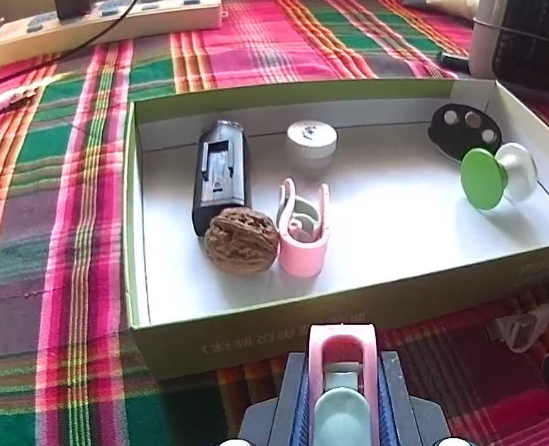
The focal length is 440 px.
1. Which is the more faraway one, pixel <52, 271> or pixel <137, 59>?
Pixel <137, 59>.
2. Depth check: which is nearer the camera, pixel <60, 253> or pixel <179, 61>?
Pixel <60, 253>.
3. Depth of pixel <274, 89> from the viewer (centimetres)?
23.9 cm.
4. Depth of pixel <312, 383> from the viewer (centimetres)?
10.3 cm.
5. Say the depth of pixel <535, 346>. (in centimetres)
16.1 cm.
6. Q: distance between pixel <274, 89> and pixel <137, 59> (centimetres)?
16.9 cm.
